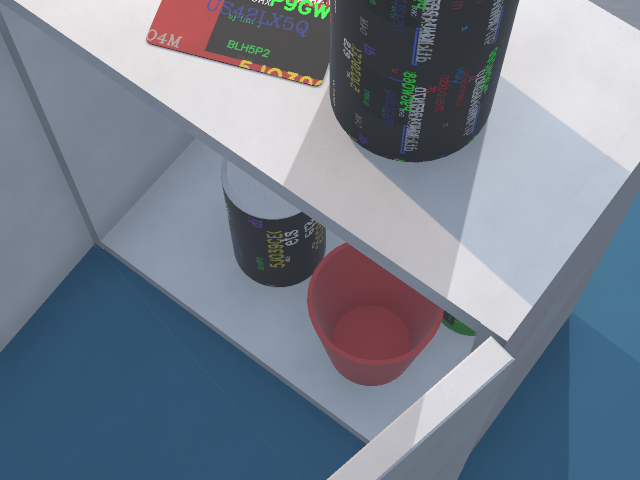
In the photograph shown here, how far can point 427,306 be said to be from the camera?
0.754 meters

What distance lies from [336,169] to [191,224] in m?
0.341

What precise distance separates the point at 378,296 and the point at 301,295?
2.23 inches

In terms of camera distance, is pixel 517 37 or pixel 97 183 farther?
pixel 97 183

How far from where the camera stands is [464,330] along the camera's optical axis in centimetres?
79.4

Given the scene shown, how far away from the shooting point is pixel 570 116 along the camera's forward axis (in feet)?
1.729

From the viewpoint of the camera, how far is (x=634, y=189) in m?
0.603

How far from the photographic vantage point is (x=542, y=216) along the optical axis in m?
0.507

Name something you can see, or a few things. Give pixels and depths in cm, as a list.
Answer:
- cup (368, 317): 80.7 cm

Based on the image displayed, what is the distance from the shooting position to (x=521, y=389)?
0.804m

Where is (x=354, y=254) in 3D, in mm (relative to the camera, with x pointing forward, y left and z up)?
(751, -22, -9)

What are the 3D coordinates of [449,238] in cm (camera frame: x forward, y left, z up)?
(50.3, -5.6, 0.1)

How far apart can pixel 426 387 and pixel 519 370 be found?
0.360 feet

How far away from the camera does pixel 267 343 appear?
0.804 m

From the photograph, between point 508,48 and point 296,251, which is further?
point 296,251

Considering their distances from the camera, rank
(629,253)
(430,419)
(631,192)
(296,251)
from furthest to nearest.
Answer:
1. (629,253)
2. (296,251)
3. (631,192)
4. (430,419)

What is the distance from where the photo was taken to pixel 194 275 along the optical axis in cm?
82.5

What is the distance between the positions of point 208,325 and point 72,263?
0.108m
